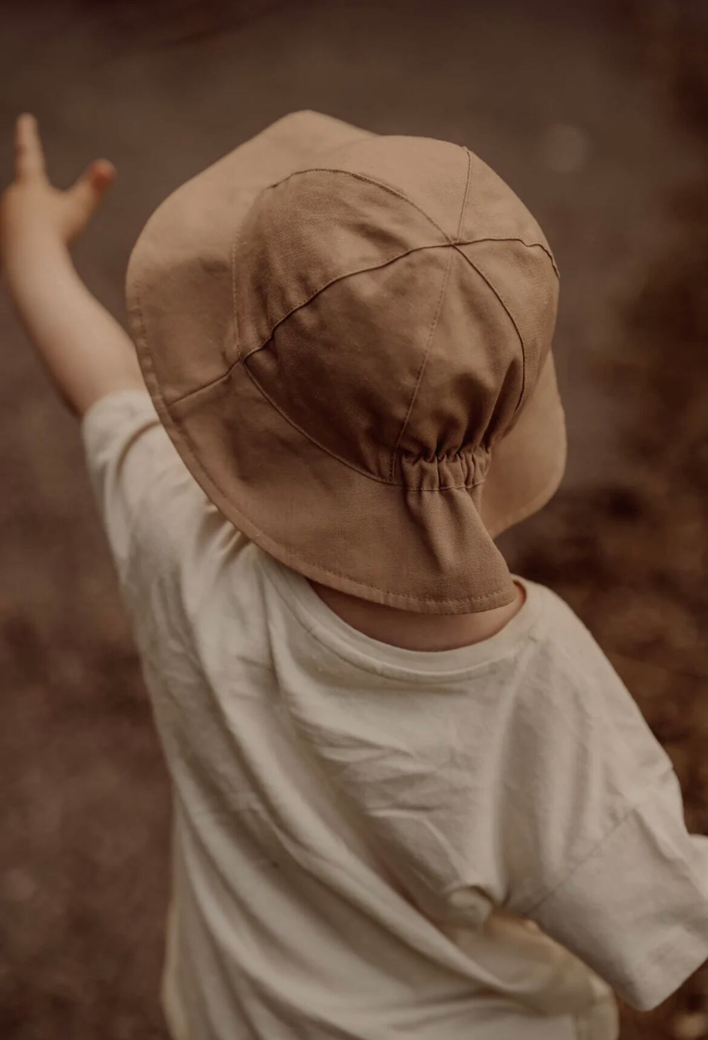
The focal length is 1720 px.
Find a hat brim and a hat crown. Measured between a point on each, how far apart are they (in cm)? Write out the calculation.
Hat brim: at (296, 465), depth ~ 87.7 cm
Hat crown: at (395, 305), depth ~ 81.1 cm
Offset in the image plane ~ 8.8 cm
Depth offset = 87.7 - 81.1 = 6.6 cm
Distance = sqrt(offset in the image plane**2 + depth offset**2) = sqrt(8.8**2 + 6.6**2) = 11.0 cm
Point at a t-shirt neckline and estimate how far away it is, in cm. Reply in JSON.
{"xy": [385, 650], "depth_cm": 89.5}
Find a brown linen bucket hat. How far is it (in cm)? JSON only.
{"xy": [354, 357], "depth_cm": 81.7}
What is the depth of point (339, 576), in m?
0.875
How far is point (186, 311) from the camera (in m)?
0.913
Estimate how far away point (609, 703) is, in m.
0.930
